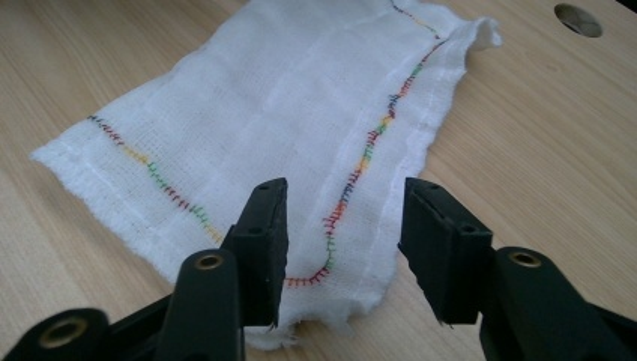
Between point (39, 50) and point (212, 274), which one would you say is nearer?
point (212, 274)

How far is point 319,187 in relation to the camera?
6.44 inches

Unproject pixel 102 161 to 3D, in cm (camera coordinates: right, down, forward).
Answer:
(-9.8, -0.8, 14.9)

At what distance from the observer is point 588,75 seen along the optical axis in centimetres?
27.0

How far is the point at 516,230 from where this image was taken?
181 millimetres

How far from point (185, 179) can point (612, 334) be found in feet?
0.498

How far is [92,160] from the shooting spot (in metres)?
0.148

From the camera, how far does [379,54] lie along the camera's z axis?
216 millimetres

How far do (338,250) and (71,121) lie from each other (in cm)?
14.6

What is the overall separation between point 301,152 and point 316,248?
52 mm

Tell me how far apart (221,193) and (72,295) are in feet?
0.227

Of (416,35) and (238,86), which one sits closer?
(238,86)

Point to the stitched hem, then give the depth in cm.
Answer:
(368,158), 17.4 cm

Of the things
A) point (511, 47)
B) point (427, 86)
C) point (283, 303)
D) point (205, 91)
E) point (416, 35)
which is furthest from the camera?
point (511, 47)

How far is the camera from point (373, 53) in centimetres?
21.6

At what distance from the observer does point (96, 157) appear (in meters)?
0.149

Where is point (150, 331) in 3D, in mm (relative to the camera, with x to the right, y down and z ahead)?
(-32, 29, 62)

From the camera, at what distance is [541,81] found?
25.3cm
